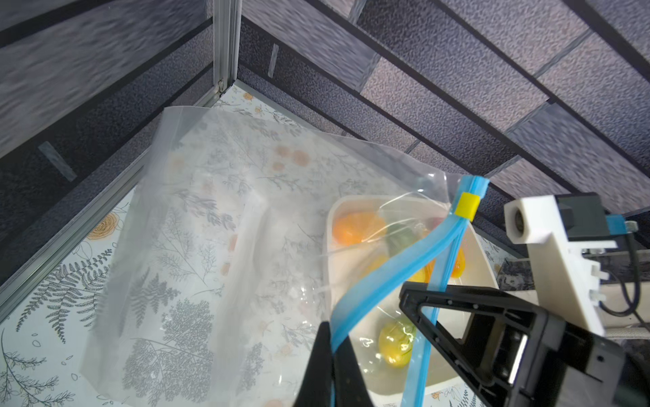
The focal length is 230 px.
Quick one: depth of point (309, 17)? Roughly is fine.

40 cm

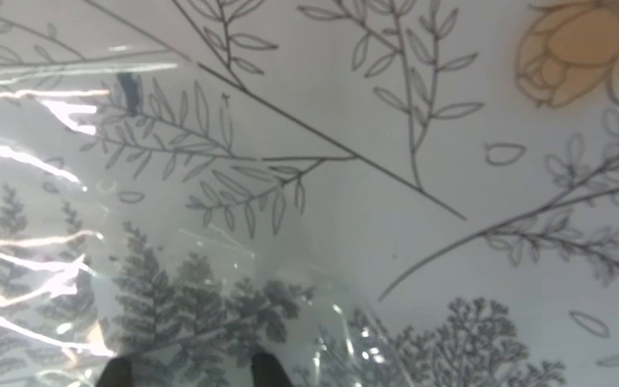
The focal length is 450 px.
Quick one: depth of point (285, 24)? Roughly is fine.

8 cm

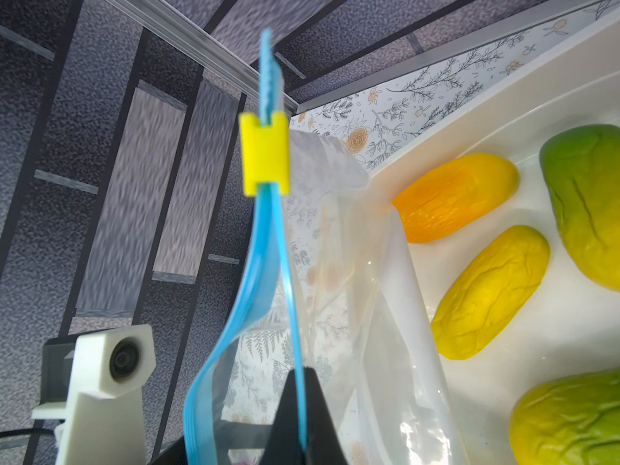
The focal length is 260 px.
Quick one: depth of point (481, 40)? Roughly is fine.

32 cm

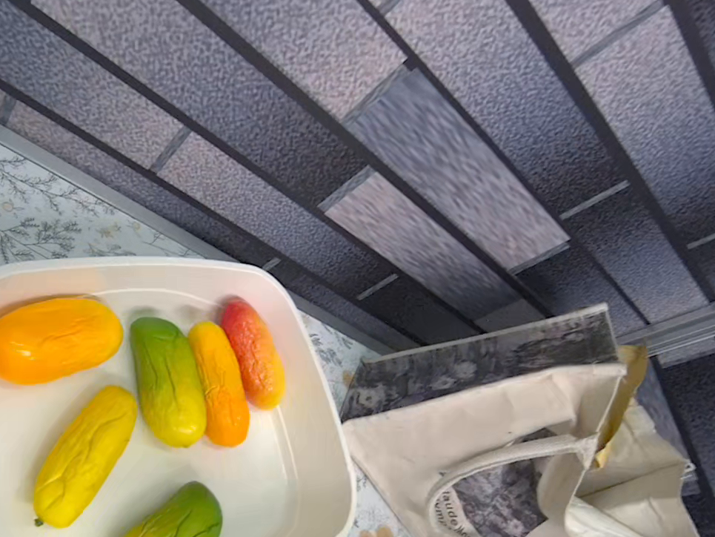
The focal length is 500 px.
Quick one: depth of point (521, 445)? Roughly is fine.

57 cm

